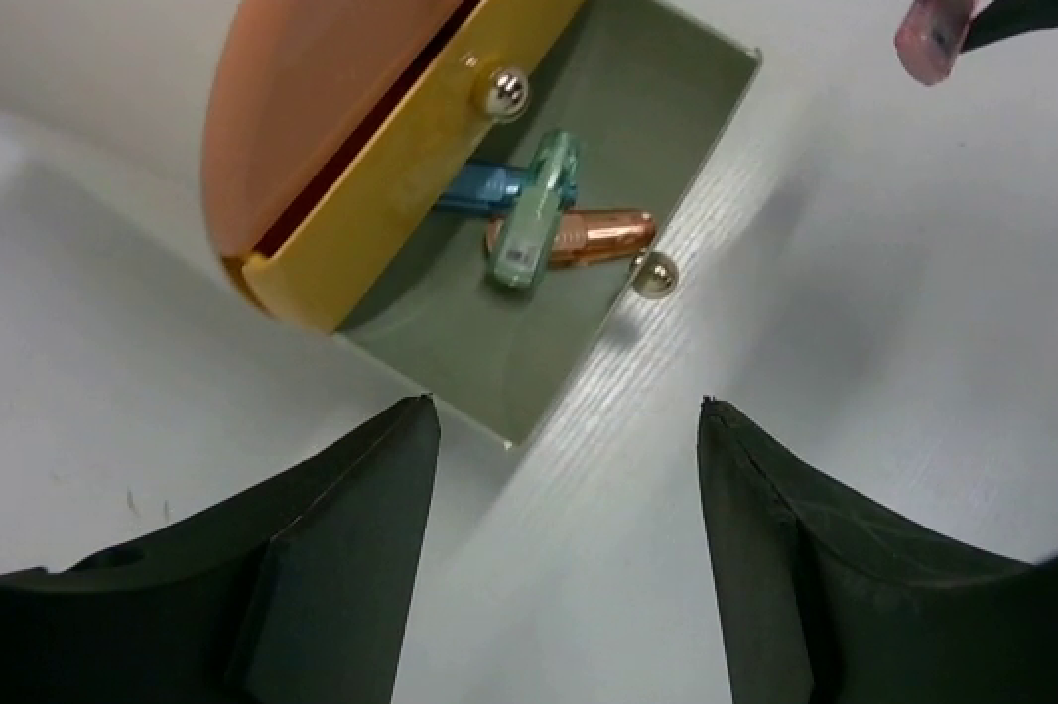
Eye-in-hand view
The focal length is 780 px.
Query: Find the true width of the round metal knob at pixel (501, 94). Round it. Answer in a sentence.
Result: The estimated width of the round metal knob at pixel (501, 94) is 2 centimeters.
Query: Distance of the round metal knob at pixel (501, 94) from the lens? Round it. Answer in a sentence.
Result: The camera is separated from the round metal knob at pixel (501, 94) by 29 centimeters.
